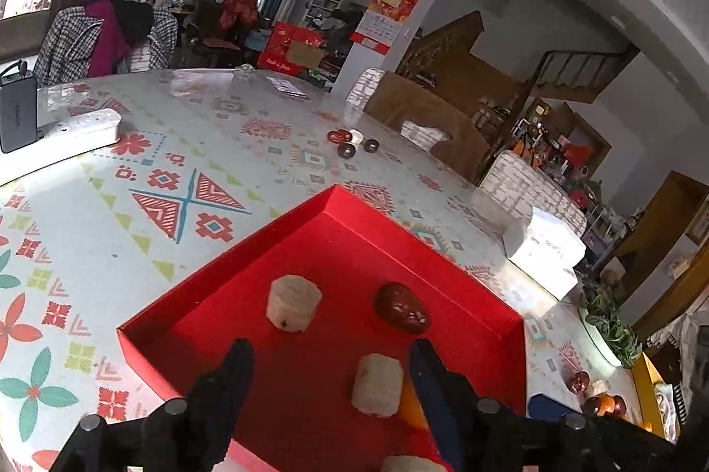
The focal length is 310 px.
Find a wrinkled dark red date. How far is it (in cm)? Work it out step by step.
Location: (401, 307)
Opposite edges: (390, 325), (414, 293)
Span in the image = sqrt((414 - 390)^2 + (325 - 293)^2) = 40 px
Physical span ≈ 2.9 cm
Depth = focal length * physical span / span in the image = 310 * 2.9 / 40 = 22.5 cm
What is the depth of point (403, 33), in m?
2.031
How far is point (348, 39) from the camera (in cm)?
220.6
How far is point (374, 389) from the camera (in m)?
0.160
